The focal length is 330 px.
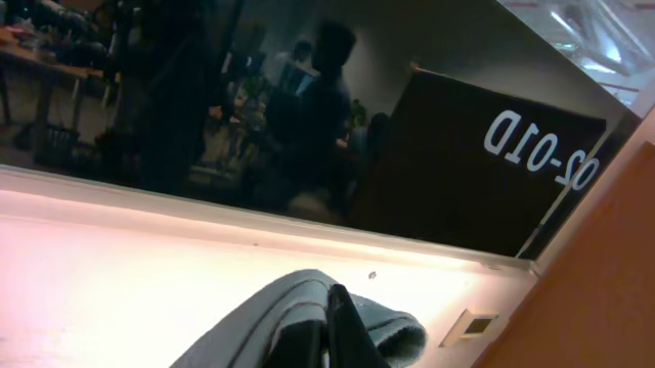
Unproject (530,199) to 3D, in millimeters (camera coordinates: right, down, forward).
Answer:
(458, 34, 746)

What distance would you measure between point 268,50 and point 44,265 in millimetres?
378

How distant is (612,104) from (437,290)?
546 mm

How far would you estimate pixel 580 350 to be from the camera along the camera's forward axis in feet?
2.60

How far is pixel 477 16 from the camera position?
1.643ft

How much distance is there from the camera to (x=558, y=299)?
85.4cm

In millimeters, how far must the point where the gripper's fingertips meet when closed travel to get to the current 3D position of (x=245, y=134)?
401

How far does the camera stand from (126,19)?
36.6 centimetres

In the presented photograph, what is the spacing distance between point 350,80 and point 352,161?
0.13 m

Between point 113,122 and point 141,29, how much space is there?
11.7 cm

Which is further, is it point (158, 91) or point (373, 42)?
point (373, 42)

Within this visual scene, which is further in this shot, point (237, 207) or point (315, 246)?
point (315, 246)

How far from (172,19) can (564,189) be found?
0.86m

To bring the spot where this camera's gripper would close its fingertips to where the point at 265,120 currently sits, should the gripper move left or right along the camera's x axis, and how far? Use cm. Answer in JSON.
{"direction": "left", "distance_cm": 8.7}

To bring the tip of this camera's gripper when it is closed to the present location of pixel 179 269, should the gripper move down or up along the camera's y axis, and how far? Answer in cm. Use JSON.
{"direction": "down", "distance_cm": 8.5}

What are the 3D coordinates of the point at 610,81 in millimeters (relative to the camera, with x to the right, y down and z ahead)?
(598, -220, 695)

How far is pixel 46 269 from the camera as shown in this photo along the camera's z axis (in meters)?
0.40

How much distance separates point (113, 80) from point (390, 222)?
48.3 centimetres

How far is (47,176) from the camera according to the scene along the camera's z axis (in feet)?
1.30

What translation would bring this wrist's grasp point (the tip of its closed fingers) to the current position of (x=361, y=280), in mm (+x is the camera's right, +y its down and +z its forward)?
(64, 145, 523)

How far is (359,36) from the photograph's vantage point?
455 millimetres

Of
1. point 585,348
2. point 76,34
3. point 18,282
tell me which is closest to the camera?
point 76,34

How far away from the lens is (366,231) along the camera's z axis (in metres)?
0.62

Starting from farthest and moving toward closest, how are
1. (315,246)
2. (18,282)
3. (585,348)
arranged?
(585,348) → (315,246) → (18,282)

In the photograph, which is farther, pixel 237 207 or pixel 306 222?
pixel 306 222

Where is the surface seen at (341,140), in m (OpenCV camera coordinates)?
(0.020, -0.069, 0.518)

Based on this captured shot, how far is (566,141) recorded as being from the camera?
0.70 m
